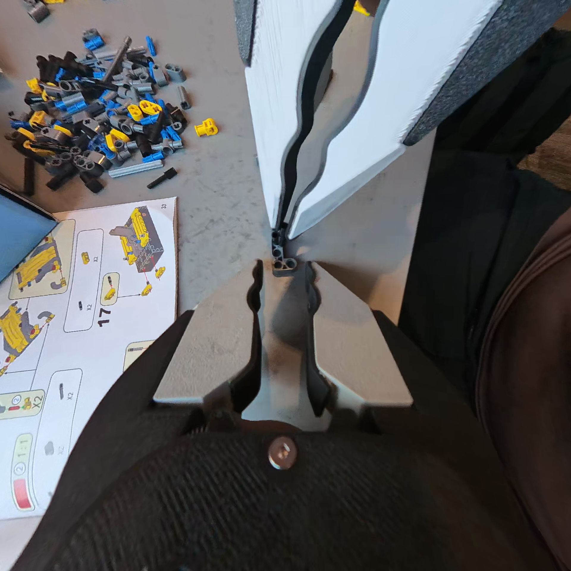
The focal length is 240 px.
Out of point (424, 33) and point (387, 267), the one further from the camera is point (387, 267).
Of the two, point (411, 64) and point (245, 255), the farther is point (245, 255).
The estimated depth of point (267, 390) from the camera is 139 mm.
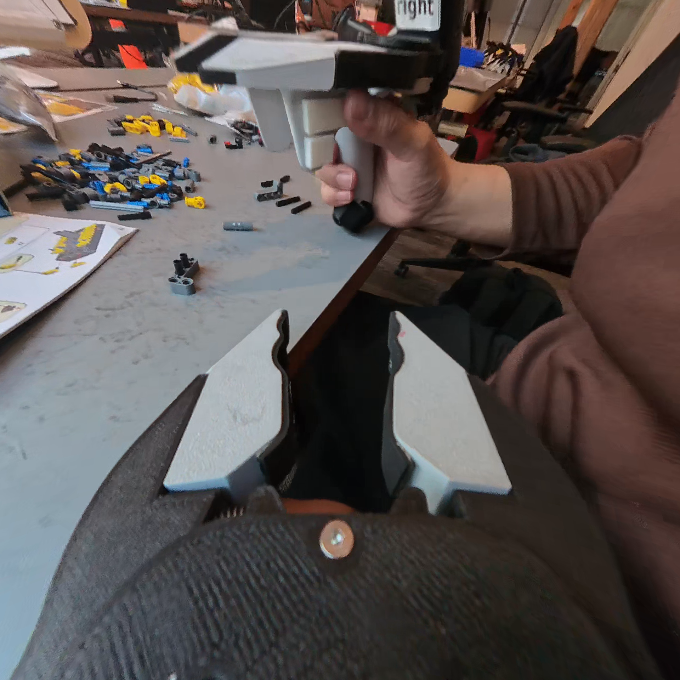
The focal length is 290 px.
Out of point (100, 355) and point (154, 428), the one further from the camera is point (100, 355).
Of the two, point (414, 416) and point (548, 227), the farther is point (548, 227).
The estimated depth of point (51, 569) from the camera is 91 mm.
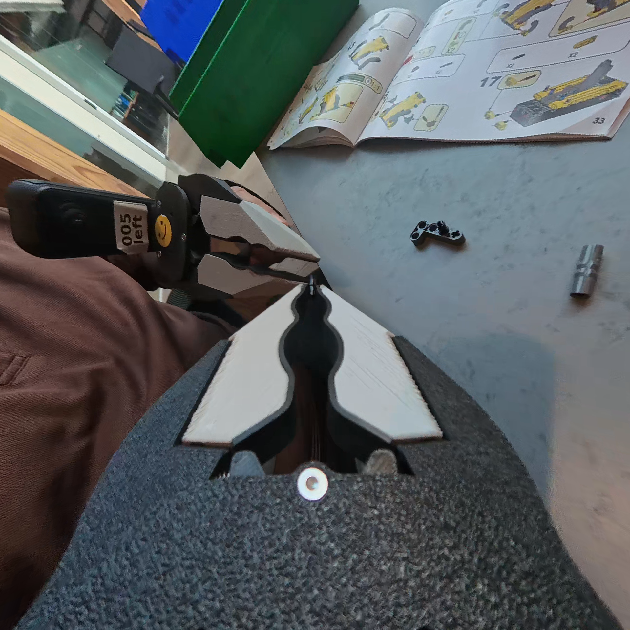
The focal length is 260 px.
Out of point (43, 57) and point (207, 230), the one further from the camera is point (43, 57).
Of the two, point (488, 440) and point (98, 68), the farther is point (98, 68).
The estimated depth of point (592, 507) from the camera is 99 mm.
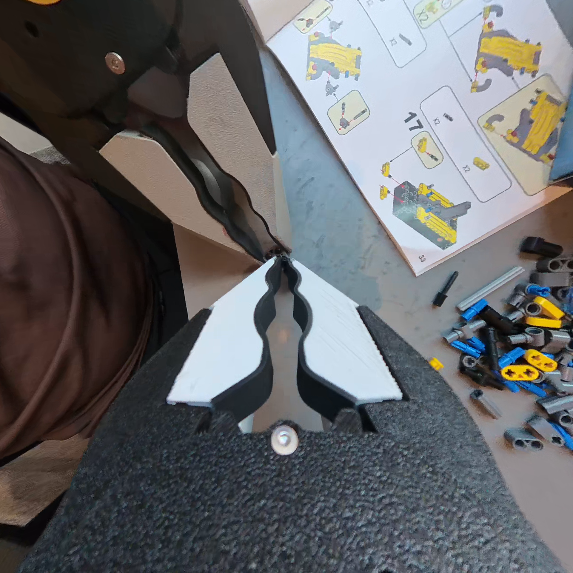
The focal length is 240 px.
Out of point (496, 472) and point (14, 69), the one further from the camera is point (14, 69).
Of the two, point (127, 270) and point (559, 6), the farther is point (127, 270).
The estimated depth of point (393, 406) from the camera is 63 mm.
